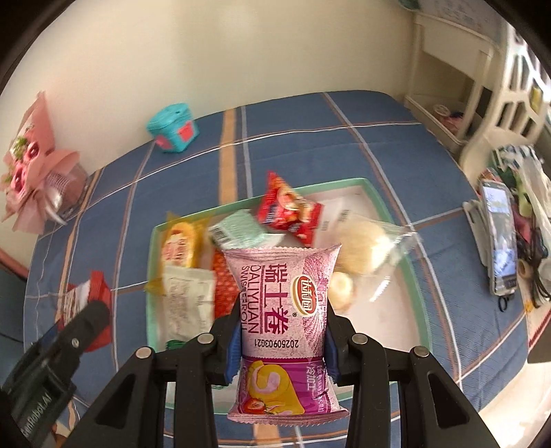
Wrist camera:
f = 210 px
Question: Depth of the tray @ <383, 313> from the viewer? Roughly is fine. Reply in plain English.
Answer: 20 cm, roughly.

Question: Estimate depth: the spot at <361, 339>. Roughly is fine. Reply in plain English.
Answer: Estimated at 8 cm.

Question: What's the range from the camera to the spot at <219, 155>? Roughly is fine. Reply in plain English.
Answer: That's 34 cm.

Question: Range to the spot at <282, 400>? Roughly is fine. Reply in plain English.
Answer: The spot at <282, 400> sits about 7 cm away.

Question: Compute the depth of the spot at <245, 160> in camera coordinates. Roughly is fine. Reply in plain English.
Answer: It's 33 cm away.

